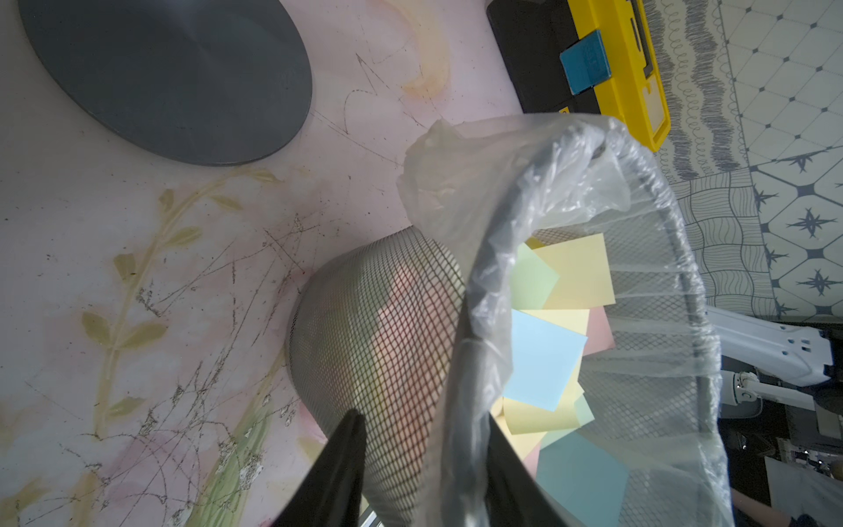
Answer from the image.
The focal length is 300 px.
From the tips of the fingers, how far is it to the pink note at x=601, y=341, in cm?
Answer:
19.2 cm.
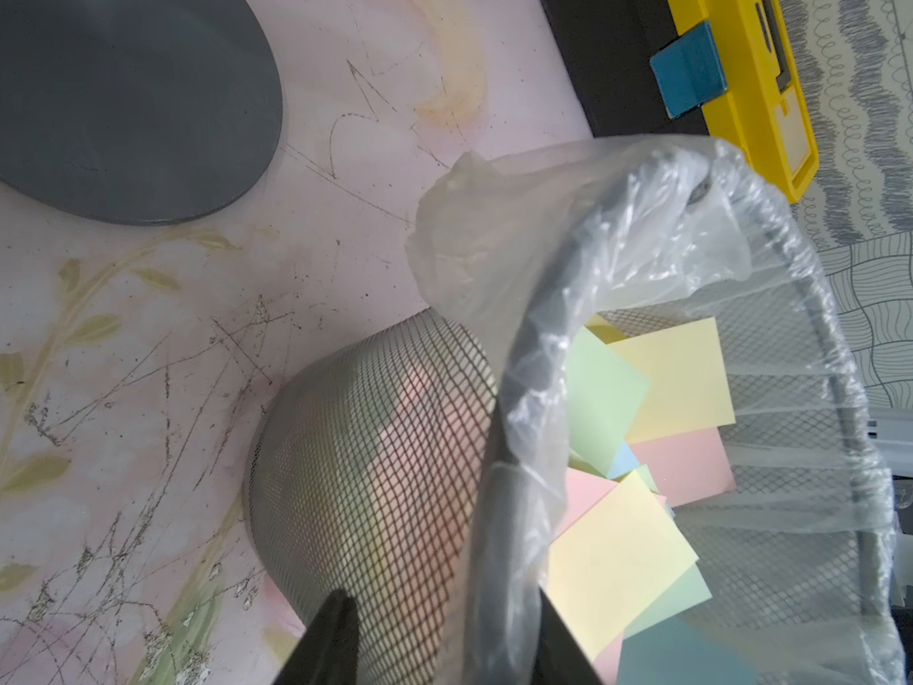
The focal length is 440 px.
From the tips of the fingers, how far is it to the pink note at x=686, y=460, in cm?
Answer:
18.6 cm.
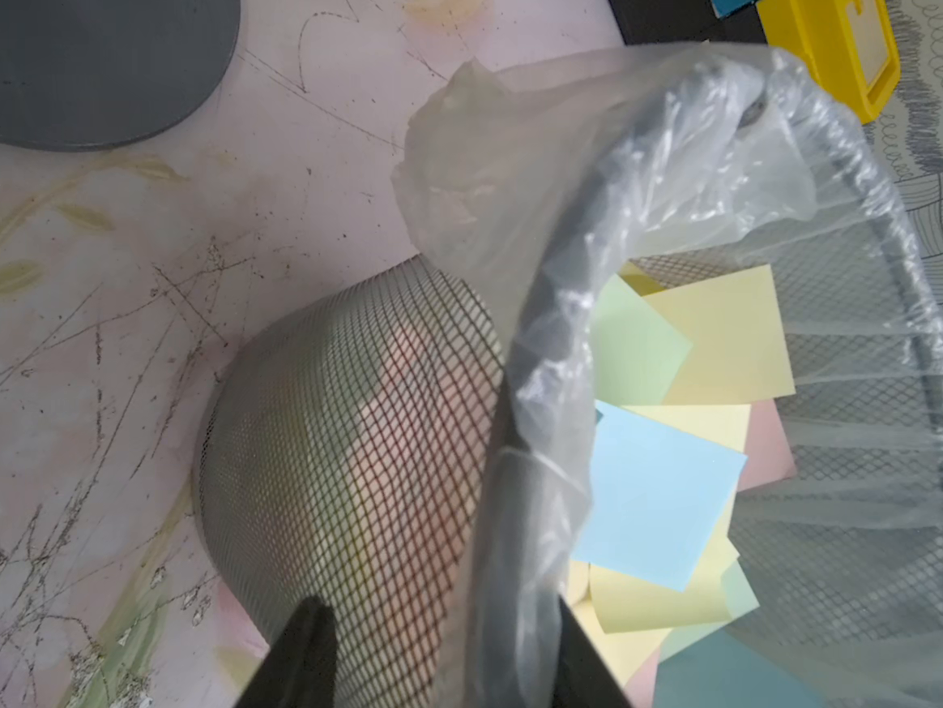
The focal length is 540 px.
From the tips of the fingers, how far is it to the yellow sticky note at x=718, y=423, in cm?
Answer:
16.4 cm.
